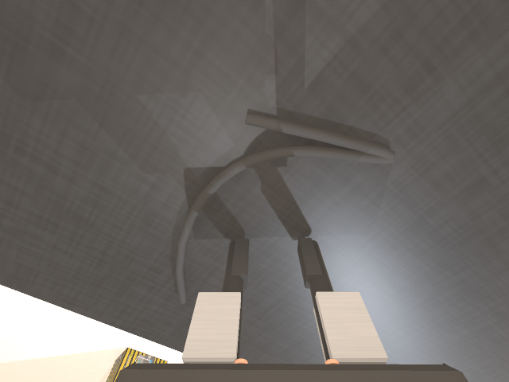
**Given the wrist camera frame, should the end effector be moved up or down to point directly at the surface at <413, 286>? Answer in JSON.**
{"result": "down"}

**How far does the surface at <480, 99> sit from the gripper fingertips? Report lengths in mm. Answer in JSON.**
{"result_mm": 146}

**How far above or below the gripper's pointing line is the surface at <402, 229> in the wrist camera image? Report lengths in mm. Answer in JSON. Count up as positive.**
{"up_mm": 9}

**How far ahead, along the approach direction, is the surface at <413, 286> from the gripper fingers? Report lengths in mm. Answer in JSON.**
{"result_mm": 8}

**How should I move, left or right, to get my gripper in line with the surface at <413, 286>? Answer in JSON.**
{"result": "right"}

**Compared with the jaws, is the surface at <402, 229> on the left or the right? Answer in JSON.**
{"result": "right"}

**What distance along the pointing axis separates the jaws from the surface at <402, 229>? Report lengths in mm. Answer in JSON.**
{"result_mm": 7}

